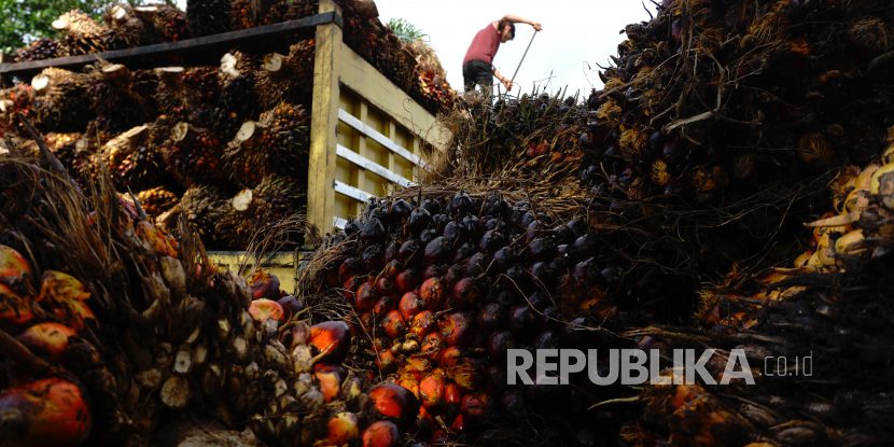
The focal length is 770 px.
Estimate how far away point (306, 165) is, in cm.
385.2
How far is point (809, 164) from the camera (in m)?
1.91
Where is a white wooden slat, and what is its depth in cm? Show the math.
Pixel: (378, 137)
Opposite edges: (338, 112), (423, 165)
Size in the image = √((423 − 338)² + (165 − 112)²) = 100 px
Physical size ≈ 52.8 cm
Depth = focal length × physical size ÷ size in the image = 770 × 52.8 ÷ 100 = 406.6 cm
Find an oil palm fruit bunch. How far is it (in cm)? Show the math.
Pixel: (122, 96)
Opposite edges: (91, 77), (154, 115)
Size in the image = √((154 − 91)² + (115 − 77)²) = 74 px
Physical size ≈ 43.2 cm
Depth = focal length × physical size ÷ size in the image = 770 × 43.2 ÷ 74 = 449.5 cm
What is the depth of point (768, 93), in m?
1.90
